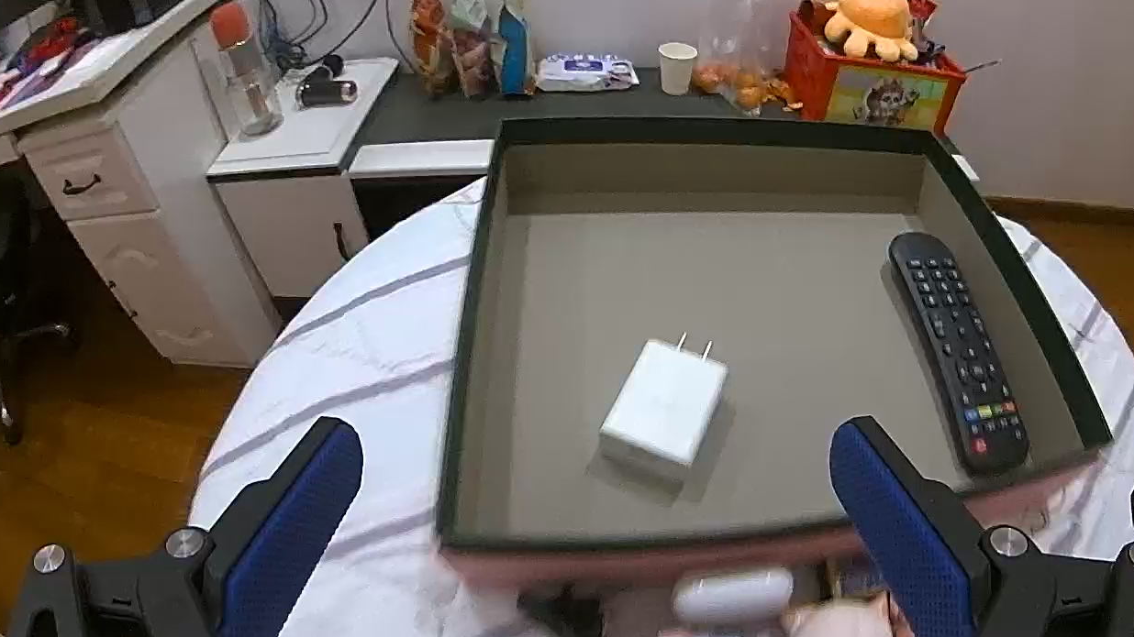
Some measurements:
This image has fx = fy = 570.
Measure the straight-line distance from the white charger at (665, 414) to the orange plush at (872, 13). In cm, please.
95.9

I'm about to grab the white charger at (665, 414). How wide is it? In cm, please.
4.0

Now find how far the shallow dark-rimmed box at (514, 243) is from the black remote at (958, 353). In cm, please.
25.2

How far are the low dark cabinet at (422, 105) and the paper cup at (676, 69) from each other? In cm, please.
49.8

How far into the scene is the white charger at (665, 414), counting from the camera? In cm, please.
22.1

